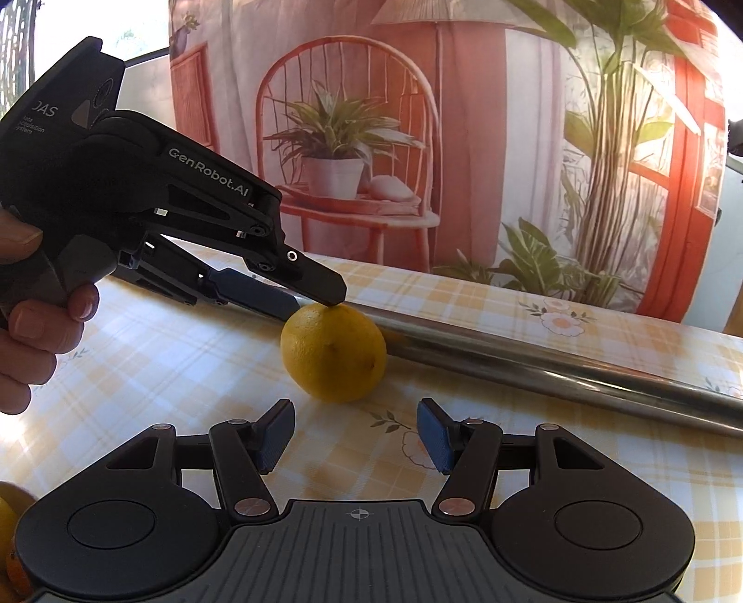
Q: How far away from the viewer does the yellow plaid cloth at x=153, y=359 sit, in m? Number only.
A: 0.237
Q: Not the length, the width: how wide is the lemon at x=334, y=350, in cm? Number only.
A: 5.6
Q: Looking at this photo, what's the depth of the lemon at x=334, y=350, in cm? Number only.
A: 17.0
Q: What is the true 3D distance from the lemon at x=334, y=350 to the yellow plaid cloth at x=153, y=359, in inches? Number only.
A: 6.4
